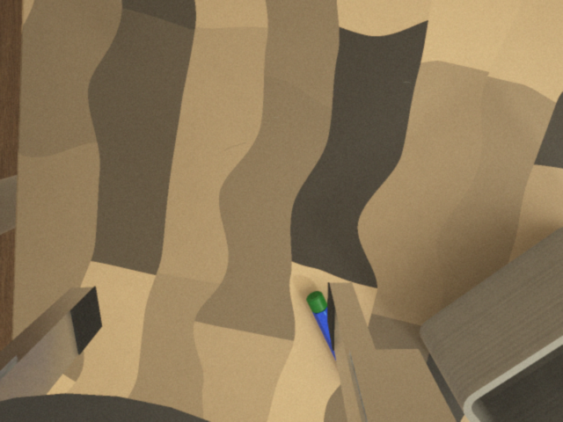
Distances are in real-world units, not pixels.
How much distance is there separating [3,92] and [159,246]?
97.3cm

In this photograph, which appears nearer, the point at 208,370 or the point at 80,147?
the point at 80,147

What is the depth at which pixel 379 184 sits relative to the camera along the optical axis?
0.754 ft

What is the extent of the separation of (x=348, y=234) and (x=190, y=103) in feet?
0.37

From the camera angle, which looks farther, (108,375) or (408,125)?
(108,375)

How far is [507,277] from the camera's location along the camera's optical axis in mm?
233

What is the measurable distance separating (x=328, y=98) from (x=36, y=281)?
0.20 m

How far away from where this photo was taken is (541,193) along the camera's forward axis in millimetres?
230

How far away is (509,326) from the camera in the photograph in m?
0.20

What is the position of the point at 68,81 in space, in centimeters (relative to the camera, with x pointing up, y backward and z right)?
(6.8, -21.7, -11.2)

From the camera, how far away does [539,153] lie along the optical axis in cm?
22.4

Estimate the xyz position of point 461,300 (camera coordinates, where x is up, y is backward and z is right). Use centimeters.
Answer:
(-5.3, -24.4, 10.6)

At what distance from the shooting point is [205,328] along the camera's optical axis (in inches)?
10.02

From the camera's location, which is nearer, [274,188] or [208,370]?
[274,188]

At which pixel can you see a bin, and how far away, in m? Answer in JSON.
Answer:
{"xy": [506, 340], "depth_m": 0.199}

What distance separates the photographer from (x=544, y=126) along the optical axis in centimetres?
22.1

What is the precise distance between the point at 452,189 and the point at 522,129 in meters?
0.05

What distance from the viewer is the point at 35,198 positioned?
0.768 feet
